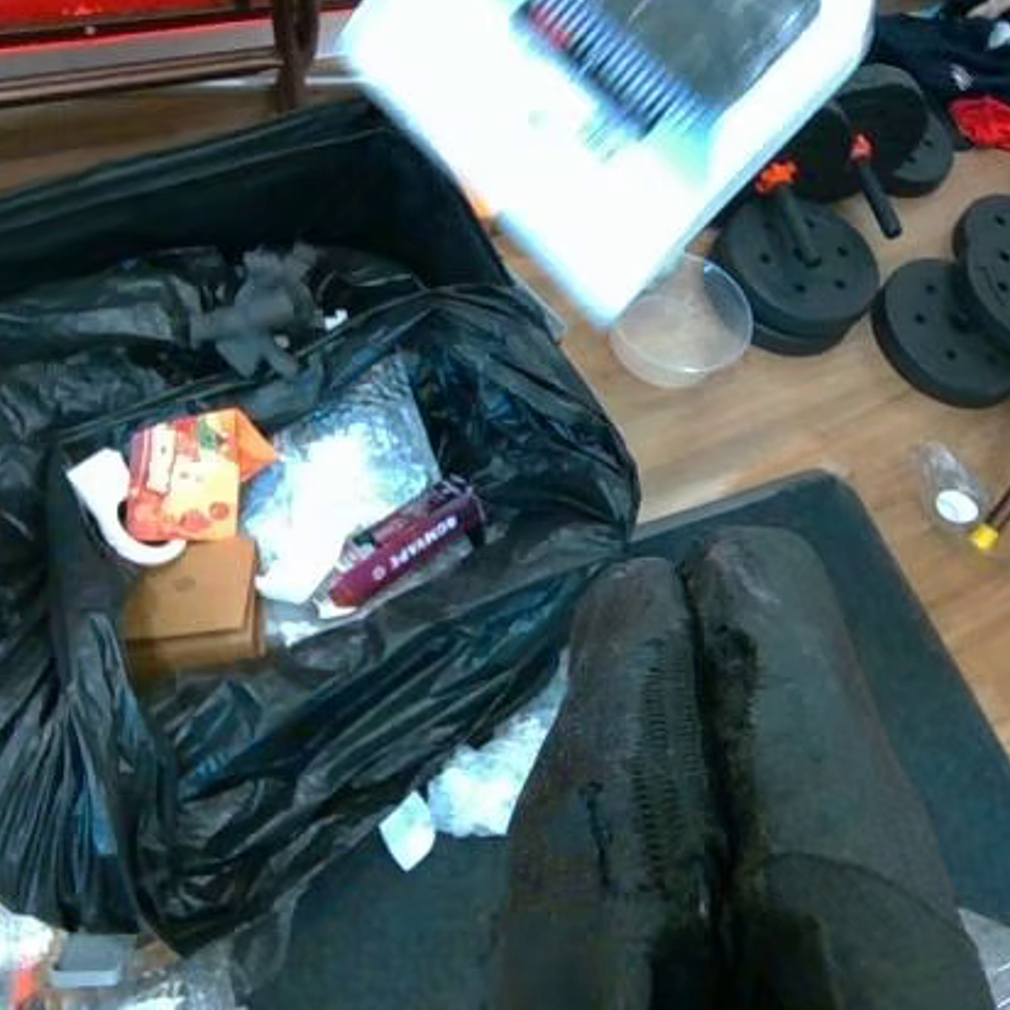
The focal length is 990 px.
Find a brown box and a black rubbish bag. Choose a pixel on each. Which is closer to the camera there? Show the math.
Brown box: at (189, 619), depth ≈ 68.9 cm
Black rubbish bag: at (177, 813), depth ≈ 60.6 cm
Comparison: 60.6 < 68.9
Closer to the camera: black rubbish bag
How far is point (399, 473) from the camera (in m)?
0.797
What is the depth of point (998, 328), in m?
1.228
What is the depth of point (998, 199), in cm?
141.0
